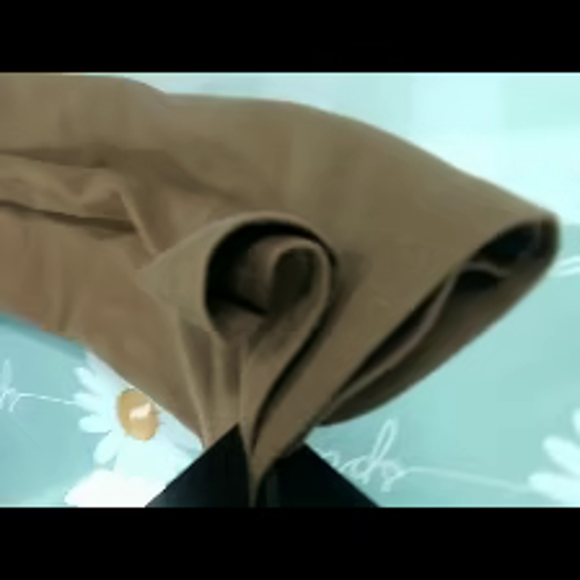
Question: Could you estimate how far the spot at pixel [122, 407] is from the camera? Round it. Reply in plain English.
Answer: About 40 centimeters.

Question: Could you estimate how far the spot at pixel [449, 94] is from the camera? Round it. Reply in plain English.
Answer: About 28 centimeters.

Question: Could you estimate how far the spot at pixel [436, 146] is from the camera? Round it. Reply in plain English.
Answer: About 29 centimeters.

Question: Could you estimate how far the spot at pixel [379, 94] is from the camera? Round it. Reply in plain English.
Answer: About 29 centimeters.

Question: Could you estimate how far the spot at pixel [501, 148] is from the camera? Round it. Reply in plain English.
Answer: About 27 centimeters.

Question: Could you estimate how far the spot at pixel [529, 358] is from the camera? Round it. Reply in plain English.
Answer: About 29 centimeters.

